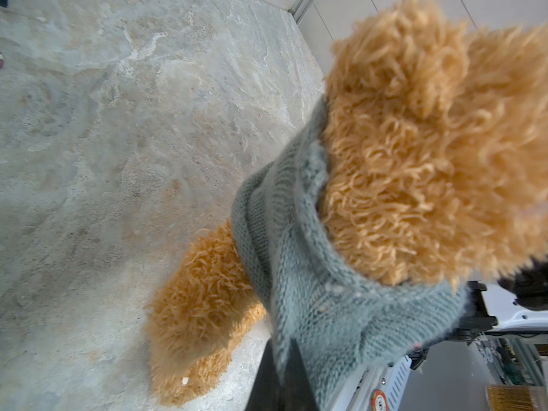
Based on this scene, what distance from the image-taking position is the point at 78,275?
209 millimetres

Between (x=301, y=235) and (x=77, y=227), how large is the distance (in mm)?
243

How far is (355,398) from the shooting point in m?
0.328

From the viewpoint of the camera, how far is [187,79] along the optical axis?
371mm

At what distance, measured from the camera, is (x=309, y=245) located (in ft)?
0.245

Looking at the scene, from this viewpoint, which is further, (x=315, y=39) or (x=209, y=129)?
(x=315, y=39)

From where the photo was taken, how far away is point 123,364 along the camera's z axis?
0.202 m

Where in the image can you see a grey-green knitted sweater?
[318, 284]

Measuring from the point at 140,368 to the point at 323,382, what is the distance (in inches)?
8.20

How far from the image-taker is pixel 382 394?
35.7 centimetres

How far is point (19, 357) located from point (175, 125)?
0.874 feet

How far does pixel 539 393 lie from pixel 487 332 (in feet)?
1.144

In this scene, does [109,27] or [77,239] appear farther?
[109,27]

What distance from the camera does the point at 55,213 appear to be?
8.54 inches

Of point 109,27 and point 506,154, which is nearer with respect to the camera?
point 506,154

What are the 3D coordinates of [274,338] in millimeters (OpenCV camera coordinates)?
(0, 42, 75)

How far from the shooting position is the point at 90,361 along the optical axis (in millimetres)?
192

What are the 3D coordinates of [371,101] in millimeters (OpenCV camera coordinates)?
(26, -26, 62)
